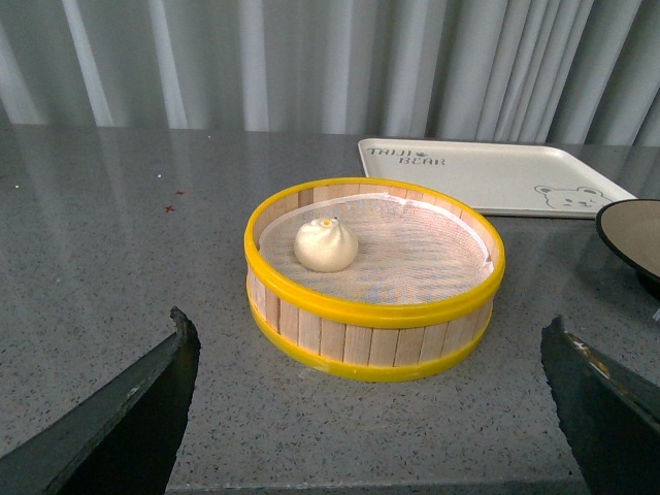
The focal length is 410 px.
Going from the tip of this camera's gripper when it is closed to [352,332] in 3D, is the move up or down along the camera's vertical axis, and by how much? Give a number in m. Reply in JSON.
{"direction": "down", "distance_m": 0.030}

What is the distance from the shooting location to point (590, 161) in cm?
75.0

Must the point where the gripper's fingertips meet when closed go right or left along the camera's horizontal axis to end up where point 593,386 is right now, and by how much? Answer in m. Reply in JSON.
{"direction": "right", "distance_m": 0.044}

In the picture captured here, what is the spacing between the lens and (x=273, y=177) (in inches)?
24.05

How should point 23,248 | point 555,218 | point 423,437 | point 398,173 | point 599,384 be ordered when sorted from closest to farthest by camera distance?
point 599,384 < point 423,437 < point 23,248 < point 555,218 < point 398,173

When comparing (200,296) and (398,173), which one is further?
(398,173)

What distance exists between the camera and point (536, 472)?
240 mm

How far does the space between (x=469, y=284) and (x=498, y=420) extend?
117mm

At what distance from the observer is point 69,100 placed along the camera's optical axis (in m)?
0.770

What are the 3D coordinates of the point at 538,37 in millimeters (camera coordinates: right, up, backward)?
(345, 357, -672)

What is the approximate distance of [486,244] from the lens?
362mm

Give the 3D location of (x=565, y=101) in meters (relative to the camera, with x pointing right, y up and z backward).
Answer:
(0.453, 0.293, -0.784)

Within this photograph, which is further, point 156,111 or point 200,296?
point 156,111

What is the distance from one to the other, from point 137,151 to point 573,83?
796 millimetres

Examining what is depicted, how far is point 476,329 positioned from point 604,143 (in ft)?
2.504

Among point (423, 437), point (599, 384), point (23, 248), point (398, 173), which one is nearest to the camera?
point (599, 384)

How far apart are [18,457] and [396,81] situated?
78.9cm

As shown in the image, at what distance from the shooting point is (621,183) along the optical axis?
0.665 metres

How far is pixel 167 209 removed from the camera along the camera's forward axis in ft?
1.654

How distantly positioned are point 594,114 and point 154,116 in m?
0.854

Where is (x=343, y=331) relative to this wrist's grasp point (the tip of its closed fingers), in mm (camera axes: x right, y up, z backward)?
(1, -30, -171)

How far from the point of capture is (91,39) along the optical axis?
0.682 m

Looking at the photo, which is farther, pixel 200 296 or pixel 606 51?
pixel 606 51

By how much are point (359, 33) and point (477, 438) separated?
0.653 meters

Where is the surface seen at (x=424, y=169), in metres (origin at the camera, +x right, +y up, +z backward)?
(0.155, 0.138, -0.673)

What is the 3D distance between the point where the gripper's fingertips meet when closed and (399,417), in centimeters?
19.1

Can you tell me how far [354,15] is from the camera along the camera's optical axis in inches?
26.31
